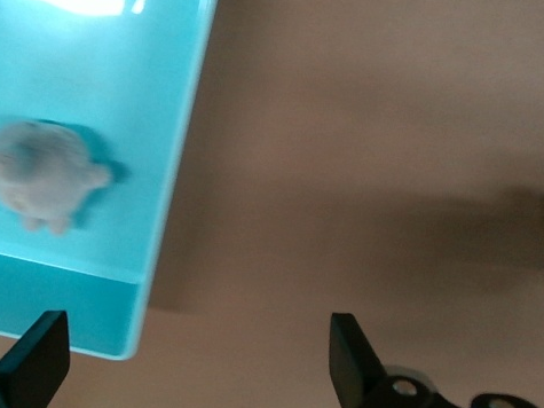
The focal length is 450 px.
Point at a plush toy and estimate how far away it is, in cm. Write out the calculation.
Position in the image: (38, 170)
Edges: (2, 129), (77, 208)
Size in the image = √((77 − 2)² + (208 − 129)²) = 109 px
Actual size ≈ 9.0 cm
Depth = focal length × actual size ÷ size in the image = 450 × 9.0 ÷ 109 = 37.2 cm
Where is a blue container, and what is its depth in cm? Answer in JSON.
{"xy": [2, 15], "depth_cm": 38.0}
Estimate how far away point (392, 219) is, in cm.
44.6
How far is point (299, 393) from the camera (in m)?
0.514
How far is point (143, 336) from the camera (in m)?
0.487
